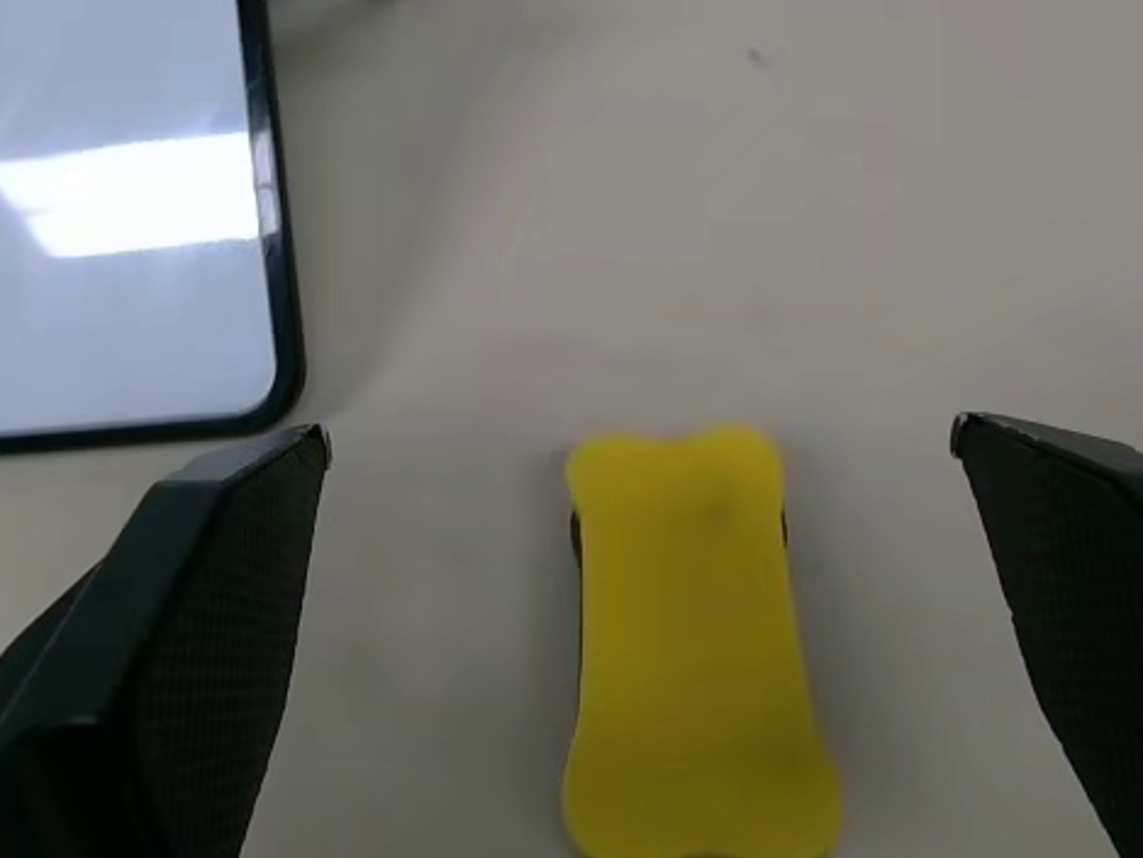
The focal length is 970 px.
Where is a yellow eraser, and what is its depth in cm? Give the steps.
Pixel: (698, 649)
Opposite edges: (581, 656), (803, 656)
Size in pixels = 803 - 581 = 222 px
Physical size ~ 3.3 cm
Depth = focal length * physical size / size in pixels = 970 * 3.3 / 222 = 14.4 cm
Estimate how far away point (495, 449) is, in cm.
17.7
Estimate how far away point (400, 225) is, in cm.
20.2
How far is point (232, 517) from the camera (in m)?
0.07
